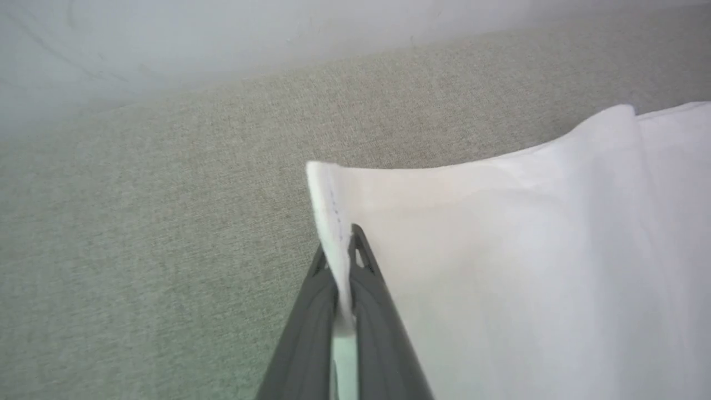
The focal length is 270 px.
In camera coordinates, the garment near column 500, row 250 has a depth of 14.1 centimetres.
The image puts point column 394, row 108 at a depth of 19.0 centimetres.
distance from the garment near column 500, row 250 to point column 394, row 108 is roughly 11.3 centimetres
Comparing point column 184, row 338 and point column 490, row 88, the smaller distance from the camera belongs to point column 184, row 338.
